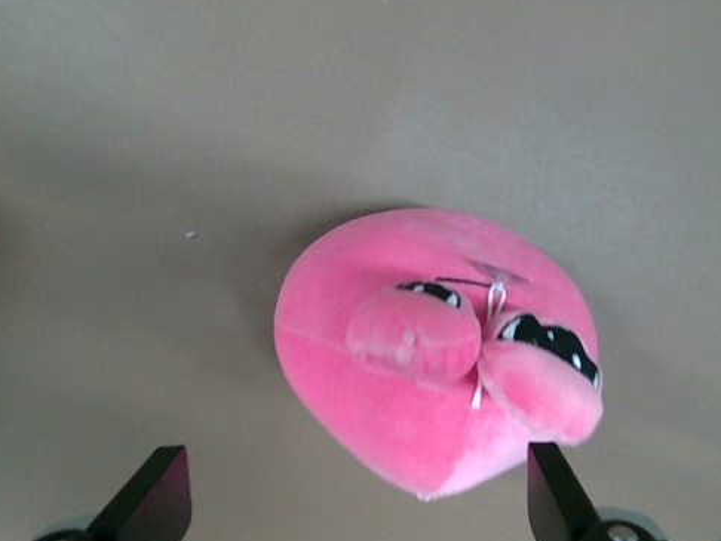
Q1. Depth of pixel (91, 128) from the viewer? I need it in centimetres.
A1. 40.0 cm

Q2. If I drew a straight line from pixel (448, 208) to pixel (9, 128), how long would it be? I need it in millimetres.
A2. 308 mm

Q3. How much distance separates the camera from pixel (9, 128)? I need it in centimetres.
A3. 40.5 cm

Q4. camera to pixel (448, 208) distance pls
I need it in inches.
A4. 15.3 in

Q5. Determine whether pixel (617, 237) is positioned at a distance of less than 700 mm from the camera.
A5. yep

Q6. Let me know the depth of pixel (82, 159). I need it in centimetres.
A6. 40.4 cm

